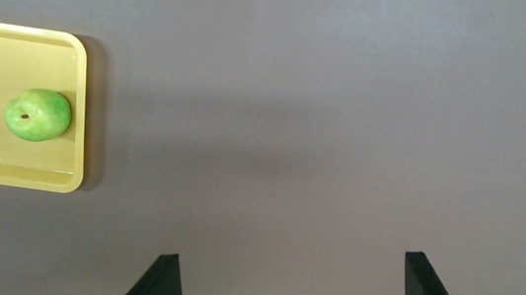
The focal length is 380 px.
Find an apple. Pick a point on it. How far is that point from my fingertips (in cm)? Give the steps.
Where the fingertips would meet: at (292, 259), depth: about 16.4 cm
Apple: at (38, 114), depth: about 56.7 cm
Ahead = object depth - fingertip depth = 56.7 - 16.4 = 40.3 cm
Right of the fingertips: about -40.8 cm
Down from the fingertips: about -6.9 cm
Total distance = sqrt(ahead^2 + right^2 + down^2) = sqrt(40.3^2 + (-40.8)^2 + (-6.9)^2) = 57.8 cm
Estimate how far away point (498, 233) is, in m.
0.651
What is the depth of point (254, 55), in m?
0.609
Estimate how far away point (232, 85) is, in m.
0.618
